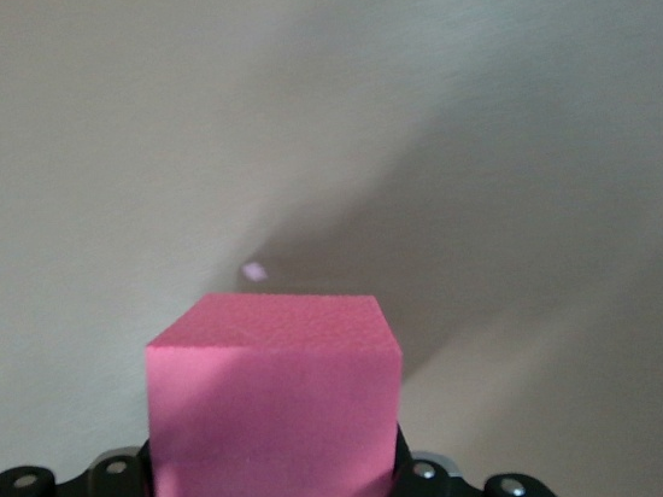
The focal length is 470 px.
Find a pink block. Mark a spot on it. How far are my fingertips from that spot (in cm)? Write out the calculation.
Where the fingertips would meet: at (283, 438), depth ≈ 16.4 cm
Pink block: at (275, 389), depth ≈ 10.8 cm
Forward = object depth − fingertip depth = 10.8 − 16.4 = -5.6 cm
Right of the fingertips ≈ 0.2 cm
Down from the fingertips ≈ -3.3 cm
Straight-line distance = √(forward² + right² + down²) = √((-5.6)² + 0.2² + (-3.3)²) = 6.5 cm
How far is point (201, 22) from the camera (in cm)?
18.3
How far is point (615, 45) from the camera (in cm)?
18.0
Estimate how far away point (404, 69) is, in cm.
18.3
